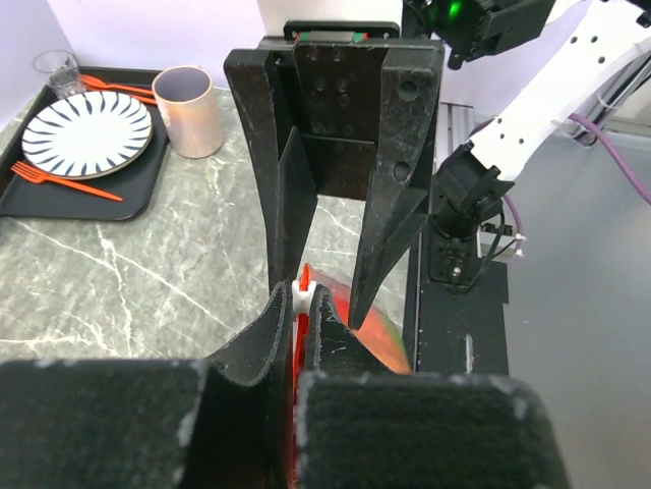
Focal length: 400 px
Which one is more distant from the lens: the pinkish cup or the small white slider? the pinkish cup
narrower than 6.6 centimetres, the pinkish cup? no
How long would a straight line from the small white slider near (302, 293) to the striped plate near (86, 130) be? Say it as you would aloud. seventy centimetres
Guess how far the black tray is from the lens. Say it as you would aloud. sixty centimetres
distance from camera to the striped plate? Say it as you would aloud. sixty-seven centimetres
